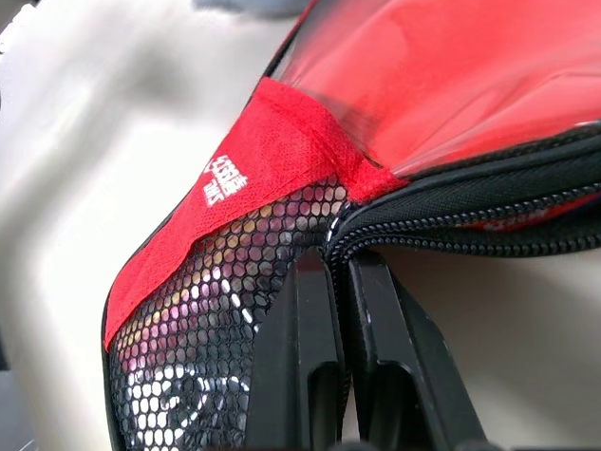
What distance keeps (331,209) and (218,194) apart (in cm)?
4.1

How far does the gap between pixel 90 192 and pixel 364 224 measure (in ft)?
0.822

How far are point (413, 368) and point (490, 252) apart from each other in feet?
0.101

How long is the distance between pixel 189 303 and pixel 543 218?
0.095 metres

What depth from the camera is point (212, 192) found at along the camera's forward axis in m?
0.123

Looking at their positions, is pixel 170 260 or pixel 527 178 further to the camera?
pixel 170 260

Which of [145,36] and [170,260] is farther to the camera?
[145,36]

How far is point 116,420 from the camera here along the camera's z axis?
12.6 centimetres

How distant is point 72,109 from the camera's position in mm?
339

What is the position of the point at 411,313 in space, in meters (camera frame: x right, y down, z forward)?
(0.020, 0.016, 0.068)

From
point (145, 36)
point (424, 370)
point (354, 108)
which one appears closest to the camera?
point (424, 370)

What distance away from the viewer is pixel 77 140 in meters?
0.310

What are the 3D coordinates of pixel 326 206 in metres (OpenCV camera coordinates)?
(0.007, -0.005, 0.098)

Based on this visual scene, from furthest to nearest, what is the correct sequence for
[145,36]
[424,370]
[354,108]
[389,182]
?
[145,36]
[354,108]
[389,182]
[424,370]

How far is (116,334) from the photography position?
0.463 feet

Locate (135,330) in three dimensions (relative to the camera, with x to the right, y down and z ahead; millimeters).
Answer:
(-58, 37, 131)

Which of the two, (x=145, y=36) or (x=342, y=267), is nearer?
(x=342, y=267)

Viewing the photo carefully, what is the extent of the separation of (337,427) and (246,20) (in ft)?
0.880

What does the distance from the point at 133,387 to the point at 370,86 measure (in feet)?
0.411

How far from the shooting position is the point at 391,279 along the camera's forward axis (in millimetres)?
72

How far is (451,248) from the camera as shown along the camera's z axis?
0.078 m

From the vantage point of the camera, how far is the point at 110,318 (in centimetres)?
14.9

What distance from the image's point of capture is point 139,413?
117mm
